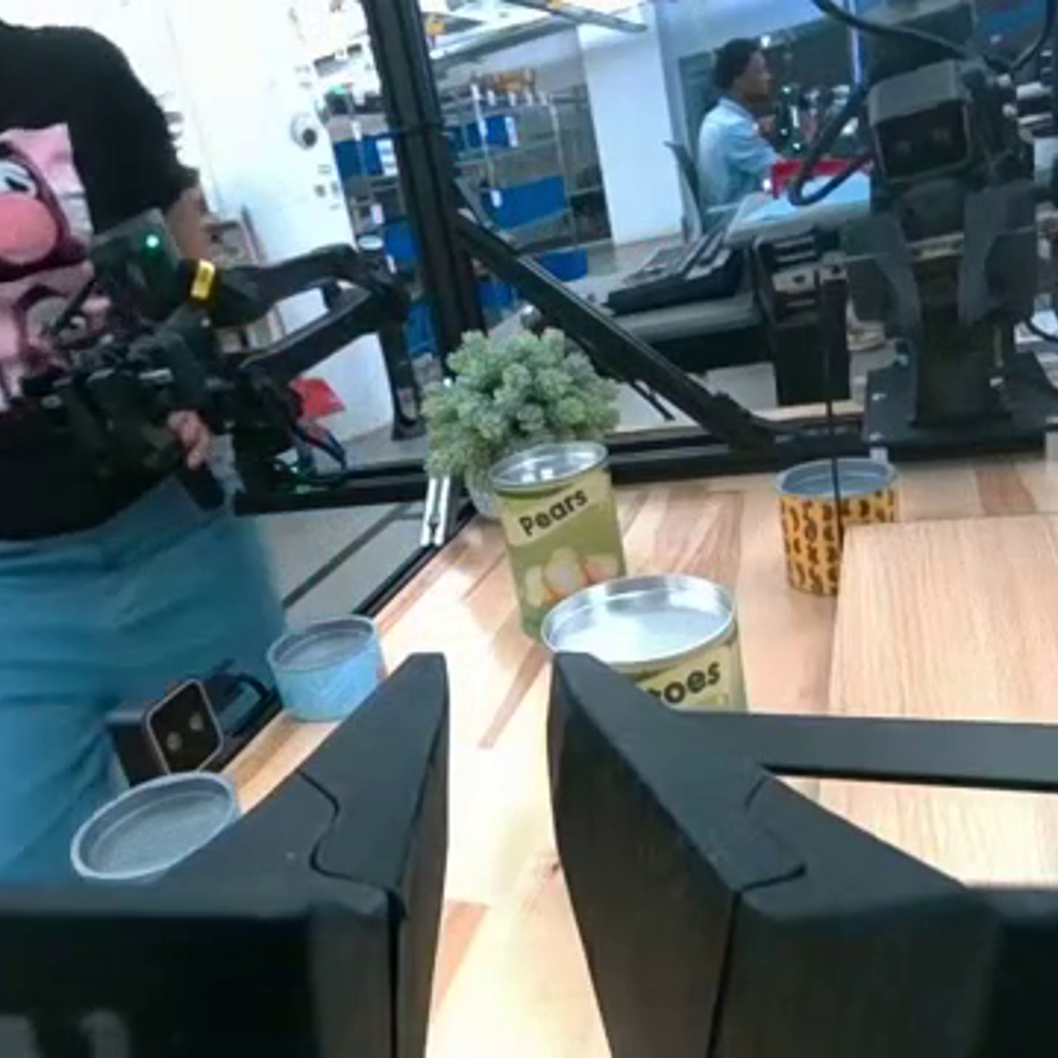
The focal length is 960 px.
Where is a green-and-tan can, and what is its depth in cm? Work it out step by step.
Pixel: (553, 486)
Opposite edges: (508, 546), (614, 523)
Apparent size = sqrt((614 - 508)^2 + (546 - 523)^2) = 108 px
Actual size ≈ 6.1 cm
Depth = focal length * actual size / apparent size = 960 * 6.1 / 108 = 54.2 cm
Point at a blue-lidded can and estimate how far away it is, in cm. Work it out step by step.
Pixel: (324, 659)
Opposite edges: (277, 683), (379, 658)
Apparent size = sqrt((379 - 277)^2 + (683 - 658)^2) = 105 px
Actual size ≈ 6.1 cm
Depth = focal length * actual size / apparent size = 960 * 6.1 / 105 = 55.8 cm
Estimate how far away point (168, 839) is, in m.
0.360
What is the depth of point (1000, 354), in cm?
65.1
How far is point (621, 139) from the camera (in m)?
4.216
